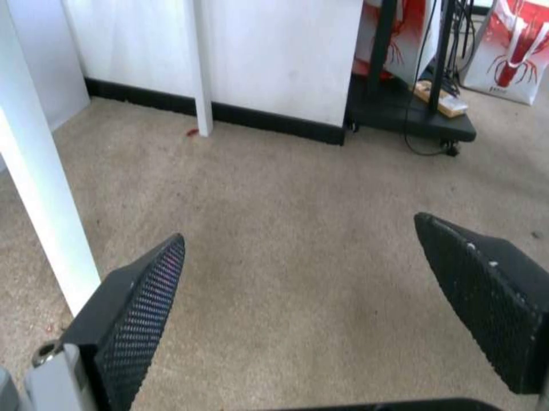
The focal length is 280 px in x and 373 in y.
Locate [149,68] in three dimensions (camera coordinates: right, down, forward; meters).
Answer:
(-0.410, -0.352, 0.902)

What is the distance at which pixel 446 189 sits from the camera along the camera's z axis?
2.629 ft

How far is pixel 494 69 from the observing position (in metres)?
1.198

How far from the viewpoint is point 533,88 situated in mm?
1185

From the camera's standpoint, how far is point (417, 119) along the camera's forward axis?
0.881 meters

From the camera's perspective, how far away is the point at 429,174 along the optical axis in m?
0.838

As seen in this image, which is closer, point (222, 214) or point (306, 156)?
point (222, 214)

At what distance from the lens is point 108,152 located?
0.791 metres

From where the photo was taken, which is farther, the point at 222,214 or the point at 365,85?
the point at 365,85

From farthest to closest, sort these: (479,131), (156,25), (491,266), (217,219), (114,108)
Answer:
(479,131), (114,108), (156,25), (217,219), (491,266)

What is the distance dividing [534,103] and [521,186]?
0.663m

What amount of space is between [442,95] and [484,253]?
41.92 inches

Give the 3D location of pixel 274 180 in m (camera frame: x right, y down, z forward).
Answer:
(0.000, -0.064, 0.763)

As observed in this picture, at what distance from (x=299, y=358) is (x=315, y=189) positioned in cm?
37.0

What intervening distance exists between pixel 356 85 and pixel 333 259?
0.590 metres

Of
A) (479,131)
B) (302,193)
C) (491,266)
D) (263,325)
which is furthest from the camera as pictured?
(479,131)

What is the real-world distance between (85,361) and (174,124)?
91.2 centimetres

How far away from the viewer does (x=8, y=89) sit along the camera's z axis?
12.55 inches

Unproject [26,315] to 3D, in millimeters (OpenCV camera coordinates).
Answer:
(-437, 137, 484)

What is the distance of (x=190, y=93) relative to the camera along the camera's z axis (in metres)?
0.919

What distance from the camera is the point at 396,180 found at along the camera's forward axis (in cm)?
80.5

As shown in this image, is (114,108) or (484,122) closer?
(114,108)

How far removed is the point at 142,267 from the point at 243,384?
15.53 inches
